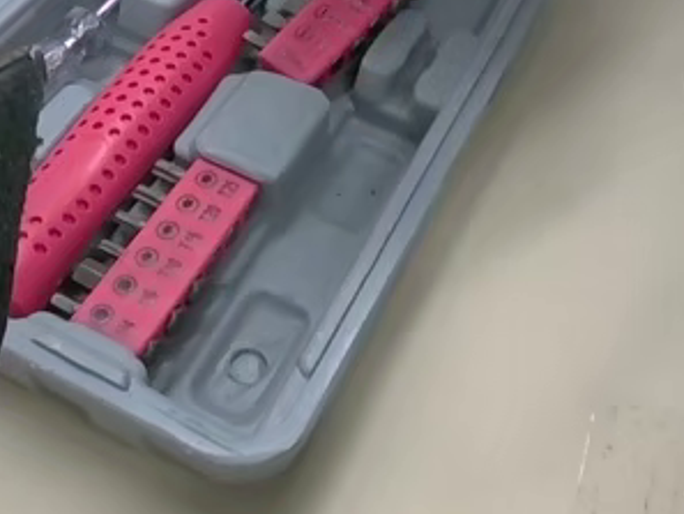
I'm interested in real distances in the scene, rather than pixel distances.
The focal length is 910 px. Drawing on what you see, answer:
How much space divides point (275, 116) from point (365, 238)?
38mm

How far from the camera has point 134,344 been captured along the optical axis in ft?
0.585

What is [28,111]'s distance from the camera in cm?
9.1

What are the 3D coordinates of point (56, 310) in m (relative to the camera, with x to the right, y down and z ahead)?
(-0.059, 0.011, 0.188)

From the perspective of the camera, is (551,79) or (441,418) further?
(551,79)

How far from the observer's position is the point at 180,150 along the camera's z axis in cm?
21.3

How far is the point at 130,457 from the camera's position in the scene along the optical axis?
17.8 cm

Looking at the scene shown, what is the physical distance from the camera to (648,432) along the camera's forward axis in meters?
0.195

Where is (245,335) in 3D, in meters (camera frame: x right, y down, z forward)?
(-0.020, 0.016, 0.190)

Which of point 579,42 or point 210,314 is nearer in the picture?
point 210,314

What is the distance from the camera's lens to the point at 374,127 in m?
0.229

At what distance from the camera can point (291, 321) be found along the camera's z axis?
0.635 feet

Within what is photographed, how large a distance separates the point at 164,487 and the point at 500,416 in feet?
0.227

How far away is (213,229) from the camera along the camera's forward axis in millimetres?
194

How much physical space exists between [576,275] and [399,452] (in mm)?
63

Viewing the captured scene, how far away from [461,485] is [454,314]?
3.8 cm

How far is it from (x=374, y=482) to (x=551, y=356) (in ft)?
0.165

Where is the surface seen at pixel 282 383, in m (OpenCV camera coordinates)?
(-0.012, 0.025, 0.184)

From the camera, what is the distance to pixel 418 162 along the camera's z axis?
0.215 m
